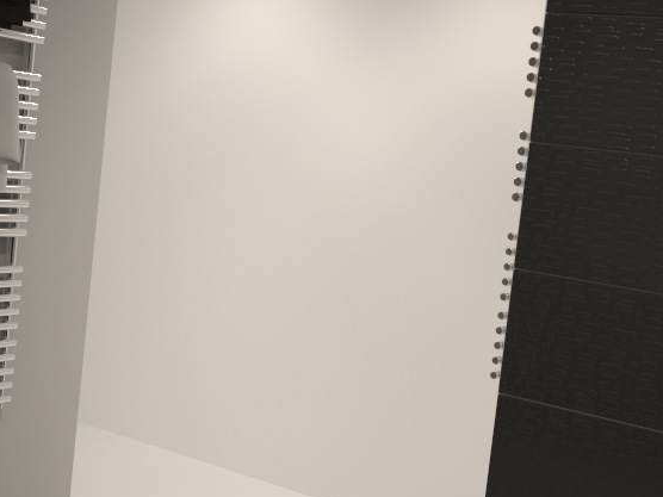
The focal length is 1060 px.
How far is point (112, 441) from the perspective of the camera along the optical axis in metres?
4.57

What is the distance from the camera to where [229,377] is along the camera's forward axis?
4.32 m

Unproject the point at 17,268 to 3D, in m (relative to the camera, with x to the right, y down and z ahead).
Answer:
(-0.75, 0.05, 2.63)

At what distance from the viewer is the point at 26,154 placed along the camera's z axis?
2.66 metres

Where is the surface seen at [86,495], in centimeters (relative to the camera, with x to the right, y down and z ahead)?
(-87, 88, 391)

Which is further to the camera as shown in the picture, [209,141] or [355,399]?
[209,141]

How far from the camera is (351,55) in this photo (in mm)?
3957

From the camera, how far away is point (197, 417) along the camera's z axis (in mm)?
4425

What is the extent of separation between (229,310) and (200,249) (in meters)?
0.29

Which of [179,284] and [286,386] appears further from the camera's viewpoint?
[179,284]

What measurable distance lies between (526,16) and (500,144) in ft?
1.47

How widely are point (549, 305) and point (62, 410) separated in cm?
136

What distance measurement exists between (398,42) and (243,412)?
159 centimetres

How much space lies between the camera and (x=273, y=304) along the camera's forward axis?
4.19m

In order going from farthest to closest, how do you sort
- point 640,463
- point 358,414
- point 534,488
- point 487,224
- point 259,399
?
point 259,399, point 358,414, point 487,224, point 534,488, point 640,463

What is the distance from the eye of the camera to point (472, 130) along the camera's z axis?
3673 millimetres

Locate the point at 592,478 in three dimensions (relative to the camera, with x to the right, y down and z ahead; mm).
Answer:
(550, 487, 2201)

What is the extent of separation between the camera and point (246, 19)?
4.24m

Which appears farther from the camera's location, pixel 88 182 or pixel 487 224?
pixel 487 224

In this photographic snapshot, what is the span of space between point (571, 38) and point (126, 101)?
278 centimetres

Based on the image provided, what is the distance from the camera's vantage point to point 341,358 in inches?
158

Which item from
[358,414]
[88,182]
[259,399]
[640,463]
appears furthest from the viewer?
[259,399]

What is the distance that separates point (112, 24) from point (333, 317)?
1.59 m
